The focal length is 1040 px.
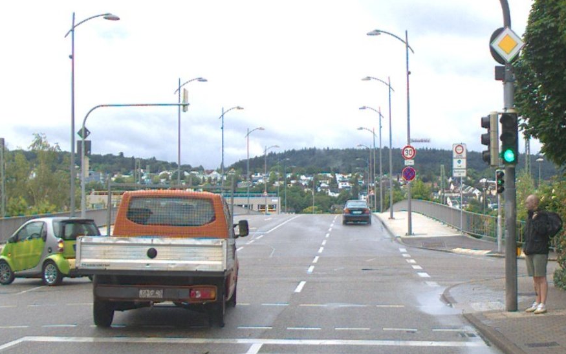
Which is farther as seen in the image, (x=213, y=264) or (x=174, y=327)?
(x=174, y=327)

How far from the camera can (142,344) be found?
525 inches

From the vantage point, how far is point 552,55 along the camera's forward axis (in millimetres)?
21188

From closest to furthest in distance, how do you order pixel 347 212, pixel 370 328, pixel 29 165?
pixel 370 328
pixel 347 212
pixel 29 165

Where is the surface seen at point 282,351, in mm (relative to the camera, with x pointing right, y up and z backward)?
(-5, -1962, -12326)

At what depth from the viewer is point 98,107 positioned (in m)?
43.9

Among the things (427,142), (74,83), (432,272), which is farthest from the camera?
(427,142)

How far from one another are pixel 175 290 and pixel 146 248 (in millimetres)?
655

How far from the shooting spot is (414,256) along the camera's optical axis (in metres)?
35.6

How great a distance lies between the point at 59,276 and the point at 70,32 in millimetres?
18957

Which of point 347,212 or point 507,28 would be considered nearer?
point 507,28

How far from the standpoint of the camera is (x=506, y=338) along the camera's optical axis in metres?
12.8

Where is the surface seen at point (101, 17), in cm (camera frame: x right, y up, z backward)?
(-702, 593, -4190)

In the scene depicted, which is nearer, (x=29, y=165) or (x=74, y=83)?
(x=74, y=83)

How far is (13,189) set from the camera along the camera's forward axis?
73796 mm

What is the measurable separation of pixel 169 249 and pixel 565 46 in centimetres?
1102

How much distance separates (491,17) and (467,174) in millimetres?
28490

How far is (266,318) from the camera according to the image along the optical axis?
637 inches

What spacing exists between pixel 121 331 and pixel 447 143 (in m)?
32.9

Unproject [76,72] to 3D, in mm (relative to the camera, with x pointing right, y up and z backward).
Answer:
(-8026, 3861, -41992)

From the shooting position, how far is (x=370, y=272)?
1130 inches

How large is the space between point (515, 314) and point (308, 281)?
9751mm

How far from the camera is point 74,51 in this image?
4190 cm
